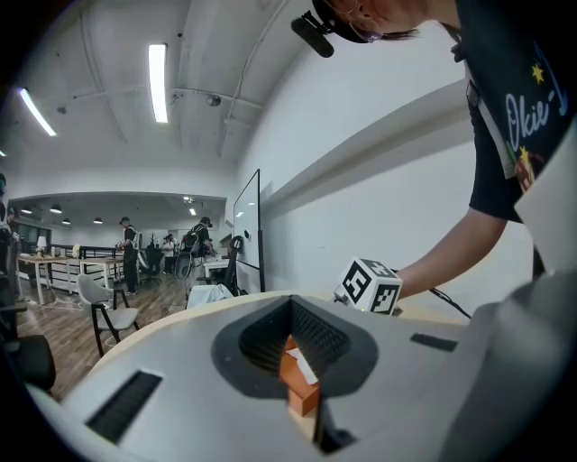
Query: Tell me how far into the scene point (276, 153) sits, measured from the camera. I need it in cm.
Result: 120 centimetres
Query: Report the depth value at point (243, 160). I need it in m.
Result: 2.37 metres
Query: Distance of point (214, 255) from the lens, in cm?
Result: 227 centimetres
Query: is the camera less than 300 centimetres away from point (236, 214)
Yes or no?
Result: Yes
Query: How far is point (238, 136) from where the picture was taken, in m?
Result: 2.28 metres
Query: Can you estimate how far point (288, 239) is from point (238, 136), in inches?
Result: 95 inches
